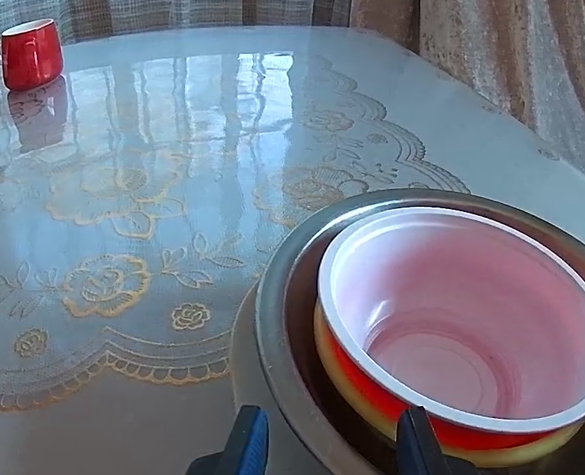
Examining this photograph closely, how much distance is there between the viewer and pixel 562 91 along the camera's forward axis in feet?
3.317

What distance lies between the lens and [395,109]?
0.511 m

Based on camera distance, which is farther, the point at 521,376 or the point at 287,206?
the point at 287,206

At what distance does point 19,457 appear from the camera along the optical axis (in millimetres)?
168

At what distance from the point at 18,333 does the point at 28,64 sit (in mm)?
451

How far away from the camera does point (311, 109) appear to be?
49.0cm

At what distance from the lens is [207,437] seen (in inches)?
7.42

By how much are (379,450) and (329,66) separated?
23.46 inches

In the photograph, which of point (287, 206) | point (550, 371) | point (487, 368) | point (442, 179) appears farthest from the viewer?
point (442, 179)

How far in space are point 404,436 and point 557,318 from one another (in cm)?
10.6

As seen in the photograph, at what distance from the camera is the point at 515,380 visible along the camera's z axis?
16.7 centimetres

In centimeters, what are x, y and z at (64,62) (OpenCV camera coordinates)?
(-36.5, -28.8, 63.7)

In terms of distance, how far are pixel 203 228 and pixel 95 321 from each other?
10.1 centimetres

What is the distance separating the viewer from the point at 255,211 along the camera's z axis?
1.077ft

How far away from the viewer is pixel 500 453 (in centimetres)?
11.6

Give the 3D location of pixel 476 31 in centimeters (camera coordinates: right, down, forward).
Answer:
(38.2, -45.6, 86.7)

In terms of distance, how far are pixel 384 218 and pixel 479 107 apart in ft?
1.514

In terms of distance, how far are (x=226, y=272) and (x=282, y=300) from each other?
0.125 meters

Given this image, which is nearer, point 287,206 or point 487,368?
point 487,368

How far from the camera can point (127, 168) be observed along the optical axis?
1.211 ft

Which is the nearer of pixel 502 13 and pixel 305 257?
pixel 305 257

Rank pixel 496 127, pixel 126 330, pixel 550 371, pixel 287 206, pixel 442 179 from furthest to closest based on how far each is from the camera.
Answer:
pixel 496 127
pixel 442 179
pixel 287 206
pixel 126 330
pixel 550 371

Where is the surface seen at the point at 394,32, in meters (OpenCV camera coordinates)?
(0.231, -0.497, 1.007)
